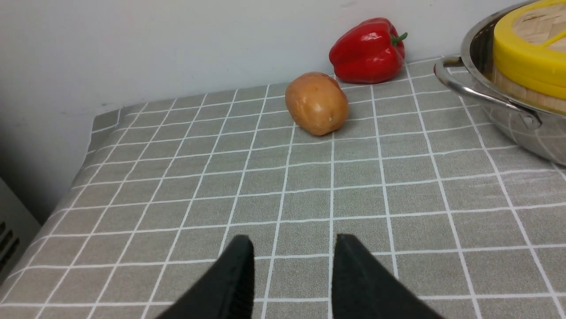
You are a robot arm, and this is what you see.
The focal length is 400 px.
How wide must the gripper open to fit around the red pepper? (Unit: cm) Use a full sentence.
The width across the red pepper works out to 8.9 centimeters.
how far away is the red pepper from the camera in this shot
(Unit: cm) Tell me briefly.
The scene depth at the red pepper is 47.5 centimeters.
